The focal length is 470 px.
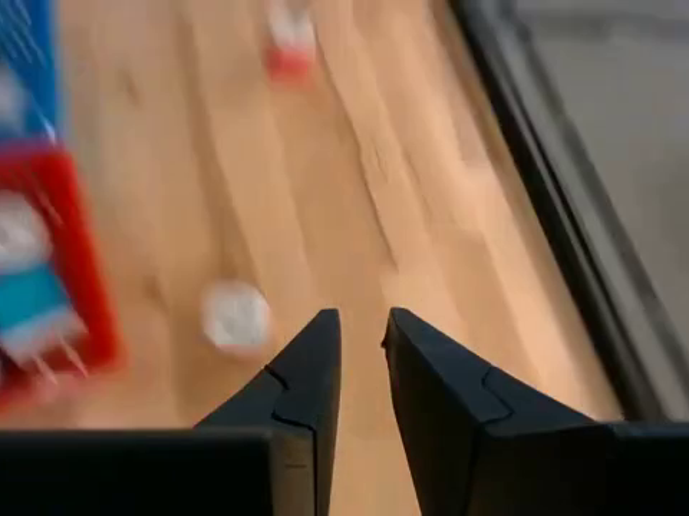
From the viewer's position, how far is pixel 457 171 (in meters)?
0.357

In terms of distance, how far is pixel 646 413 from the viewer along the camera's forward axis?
12.32 inches

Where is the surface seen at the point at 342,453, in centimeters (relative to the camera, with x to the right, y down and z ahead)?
(-0.1, 10.8, 25.9)

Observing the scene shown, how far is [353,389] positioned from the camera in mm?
274

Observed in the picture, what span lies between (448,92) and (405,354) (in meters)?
0.342

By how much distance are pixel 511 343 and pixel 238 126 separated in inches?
9.23

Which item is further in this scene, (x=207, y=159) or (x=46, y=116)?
(x=207, y=159)

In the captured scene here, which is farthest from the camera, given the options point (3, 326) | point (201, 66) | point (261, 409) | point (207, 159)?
point (201, 66)

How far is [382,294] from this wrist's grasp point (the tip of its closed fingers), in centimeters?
19.3

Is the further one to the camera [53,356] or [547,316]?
[547,316]

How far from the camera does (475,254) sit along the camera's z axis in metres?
0.334

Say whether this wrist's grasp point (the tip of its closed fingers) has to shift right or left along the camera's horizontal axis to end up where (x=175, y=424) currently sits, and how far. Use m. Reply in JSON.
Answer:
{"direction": "left", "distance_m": 0.094}

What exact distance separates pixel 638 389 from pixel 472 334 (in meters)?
0.117

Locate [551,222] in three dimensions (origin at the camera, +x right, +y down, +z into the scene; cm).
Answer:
(15.4, -2.6, 35.3)

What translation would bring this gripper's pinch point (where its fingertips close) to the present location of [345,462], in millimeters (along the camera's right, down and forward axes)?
(-6, 95, 148)

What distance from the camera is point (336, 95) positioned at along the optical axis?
0.350 m

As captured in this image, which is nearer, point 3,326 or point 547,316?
point 3,326

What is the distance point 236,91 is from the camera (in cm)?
32.4

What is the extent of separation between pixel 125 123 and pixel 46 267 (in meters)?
0.119

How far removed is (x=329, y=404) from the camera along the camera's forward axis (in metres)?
0.077

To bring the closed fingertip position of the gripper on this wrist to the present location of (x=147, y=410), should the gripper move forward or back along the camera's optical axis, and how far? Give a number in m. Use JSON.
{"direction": "forward", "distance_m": 0.128}

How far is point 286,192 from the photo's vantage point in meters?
0.308

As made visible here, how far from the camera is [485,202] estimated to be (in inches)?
13.94

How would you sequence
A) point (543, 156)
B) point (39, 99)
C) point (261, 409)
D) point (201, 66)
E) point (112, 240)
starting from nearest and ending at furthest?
point (261, 409) → point (39, 99) → point (112, 240) → point (201, 66) → point (543, 156)

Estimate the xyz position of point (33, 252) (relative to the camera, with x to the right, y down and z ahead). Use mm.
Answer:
(-145, -2, 212)

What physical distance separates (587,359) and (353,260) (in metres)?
0.178

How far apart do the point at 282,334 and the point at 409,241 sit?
11.0cm
